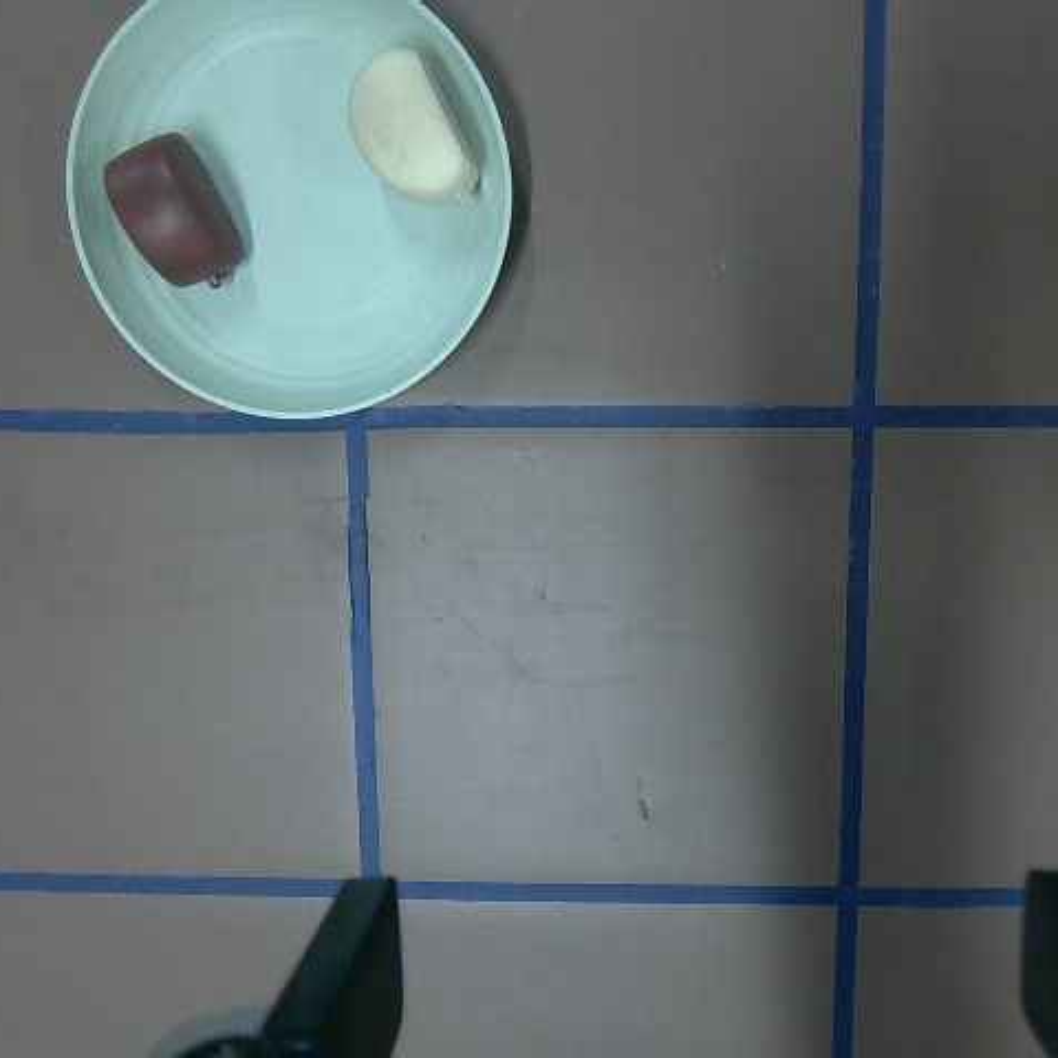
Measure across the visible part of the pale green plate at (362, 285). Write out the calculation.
Real size: about 19.7 cm
Edge pixels: (69, 209), (510, 209)
Size in the image = 510 - 69 = 441 px
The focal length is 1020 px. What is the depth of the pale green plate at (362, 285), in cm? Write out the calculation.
Distance from the camera = focal length * real size / size in the image = 1020 * 19.7 / 441 = 45.6 cm
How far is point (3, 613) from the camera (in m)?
0.505
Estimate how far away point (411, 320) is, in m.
0.474
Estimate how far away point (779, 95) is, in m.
0.460
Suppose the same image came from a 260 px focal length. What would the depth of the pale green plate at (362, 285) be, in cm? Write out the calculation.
Distance from the camera = focal length * real size / size in the image = 260 * 19.7 / 441 = 11.6 cm
